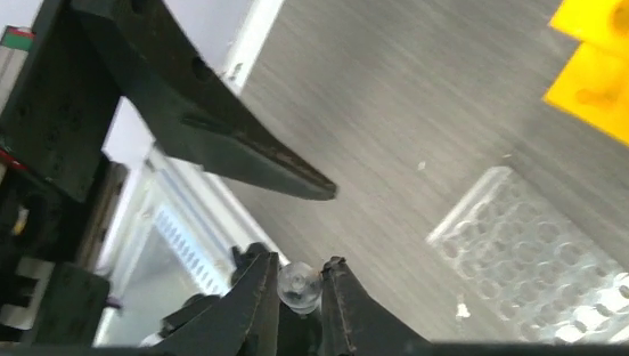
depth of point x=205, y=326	0.086 m
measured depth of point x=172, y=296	0.639 m
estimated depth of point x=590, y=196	0.333 m
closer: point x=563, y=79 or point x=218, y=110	point x=218, y=110
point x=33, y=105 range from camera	0.122 m
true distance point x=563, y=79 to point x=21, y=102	0.318 m
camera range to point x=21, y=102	0.117 m
